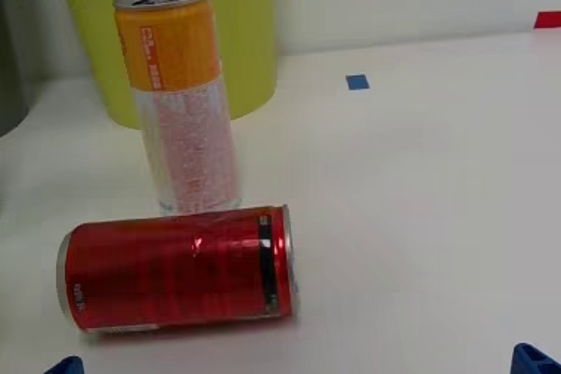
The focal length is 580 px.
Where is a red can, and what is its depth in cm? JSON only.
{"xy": [248, 262], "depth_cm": 24.7}
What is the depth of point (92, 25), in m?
0.451
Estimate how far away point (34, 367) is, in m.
0.267
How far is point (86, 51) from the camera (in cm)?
48.0
